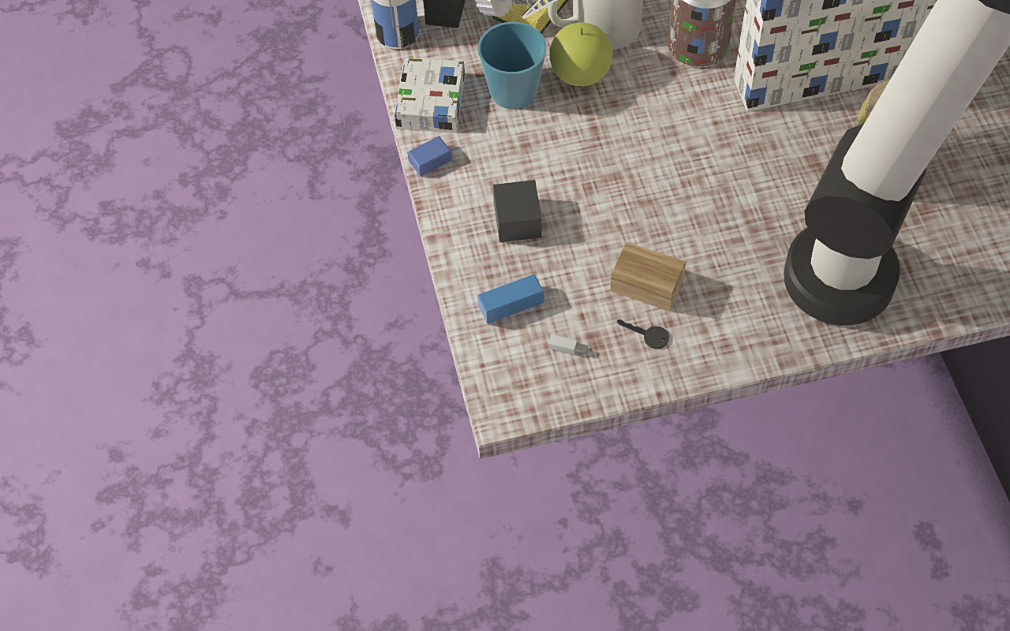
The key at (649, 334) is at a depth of 160 centimeters.
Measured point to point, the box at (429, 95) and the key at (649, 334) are 40 centimeters apart.
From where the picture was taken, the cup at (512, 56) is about 177 centimeters away.
